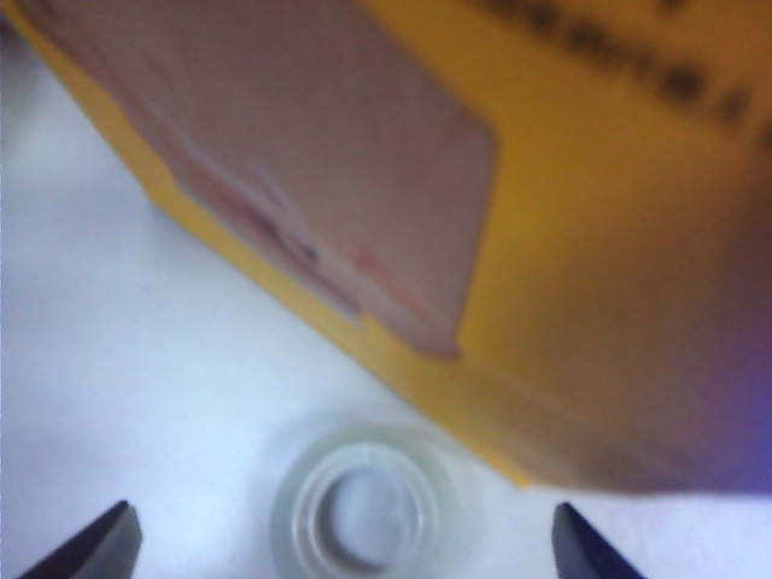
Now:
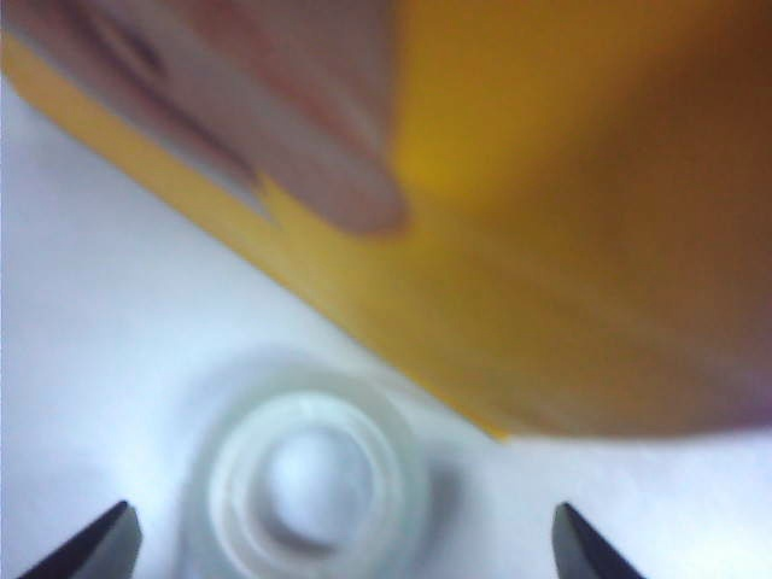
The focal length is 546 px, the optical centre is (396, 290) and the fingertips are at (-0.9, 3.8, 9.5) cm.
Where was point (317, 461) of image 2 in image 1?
[370, 496]
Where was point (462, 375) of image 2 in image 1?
[491, 437]
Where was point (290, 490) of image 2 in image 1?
[347, 518]
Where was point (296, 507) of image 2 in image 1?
[351, 532]
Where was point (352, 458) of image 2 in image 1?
[399, 496]
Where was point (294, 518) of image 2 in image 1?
[350, 541]
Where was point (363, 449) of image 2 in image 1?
[409, 489]
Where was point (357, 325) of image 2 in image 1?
[411, 392]
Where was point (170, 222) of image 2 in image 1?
[268, 308]
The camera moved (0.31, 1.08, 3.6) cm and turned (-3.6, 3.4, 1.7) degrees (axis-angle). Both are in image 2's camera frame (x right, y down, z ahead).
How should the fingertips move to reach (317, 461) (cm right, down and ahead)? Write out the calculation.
In image 1: (370, 496)
Lens distortion: small
Corrected for the turn = (370, 496) rotated by (3.6, -3.4, -1.7) degrees = (344, 460)
Shift in x = 344 - 317 = 27 px
Pixels from centre = 344 - 396 = -52 px
Depth = (focal length * move right - pixels from centre * move ahead) / shift = (546 * 0.31 - (-52) * 3.6) / 27 = (169.26 - (-187.2)) / 27 = 356.46 / 27 = 13.2 cm
Right of the camera = (x - centre x) * depth / focal length = (317 - 396) * 13.2 / 546 = -1.9 cm
Down from the camera = (y - centre y) * depth / focal length = (461 - 290) * 13.2 / 546 = 4.1 cm
From the fingertips = (right, down, depth) - fingertips = (-1.9, 4.1, 13.2) - (-0.9, 3.8, 9.5) = (-1.0, 0.3, 3.7) cm
Would closing now pinch that exact spot? no
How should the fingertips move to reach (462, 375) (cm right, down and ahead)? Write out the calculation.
In image 1: (491, 437)
Lens distortion: small
Corrected for the turn = (491, 437) rotated by (3.6, -3.4, -1.7) degrees = (460, 397)
Shift in y = 397 - 375 = 22 px
Pixels from centre = 397 - 290 = 107 px
Depth = (focal length * move down - pixels from centre * move ahead) / shift = (546 * 1.08 - 107 * 3.6) / 22 = (589.68 - 385.2) / 22 = 204.48 / 22 = 9.3 cm
Right of the camera = (x - centre x) * depth / focal length = (462 - 396) * 9.3 / 546 = 1.1 cm
Down from the camera = (y - centre y) * depth / focal length = (375 - 290) * 9.3 / 546 = 1.4 cm
From the fingertips = (right, down, depth) - fingertips = (1.1, 1.4, 9.3) - (-0.9, 3.8, 9.5) = (2.0, -2.4, -0.2) cm
Would closing now pinch that exact spot? no
